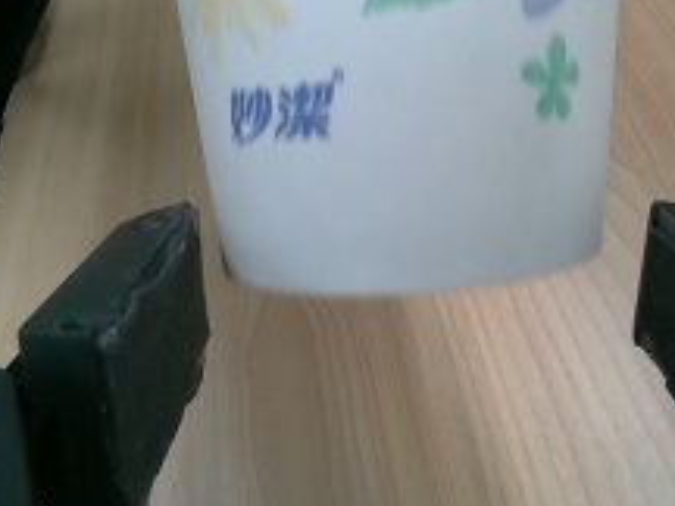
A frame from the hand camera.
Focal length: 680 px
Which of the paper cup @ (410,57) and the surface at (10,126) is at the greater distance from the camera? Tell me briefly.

The surface at (10,126), it's more distant.

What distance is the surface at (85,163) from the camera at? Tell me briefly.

Depth: 11.9 inches.

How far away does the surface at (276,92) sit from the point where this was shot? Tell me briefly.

I'd say 3.0 inches.

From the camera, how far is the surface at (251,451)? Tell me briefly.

Its depth is about 8.0 inches.

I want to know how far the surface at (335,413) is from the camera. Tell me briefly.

It's 8.1 inches away.

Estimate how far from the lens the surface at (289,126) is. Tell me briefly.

Depth: 3.1 inches.

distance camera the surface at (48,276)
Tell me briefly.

Depth: 10.5 inches.

